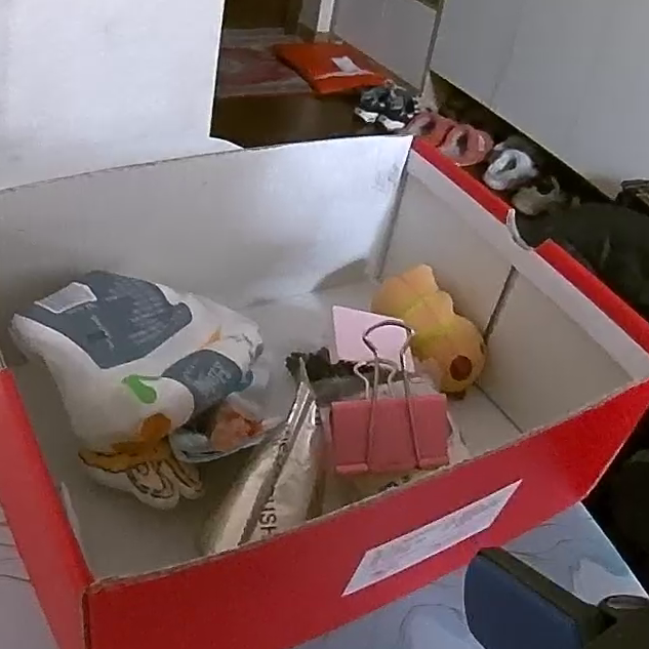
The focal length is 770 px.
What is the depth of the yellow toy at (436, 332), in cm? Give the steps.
Real size ≈ 7.5 cm
Edges: (391, 276), (477, 383)
Size in pixels = √((477 − 391)² + (383 − 276)²) = 137 px
Depth = focal length × real size ÷ size in pixels = 770 × 7.5 ÷ 137 = 42.2 cm
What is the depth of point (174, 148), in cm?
60.3
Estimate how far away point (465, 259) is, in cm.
41.2
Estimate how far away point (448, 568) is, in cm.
32.9
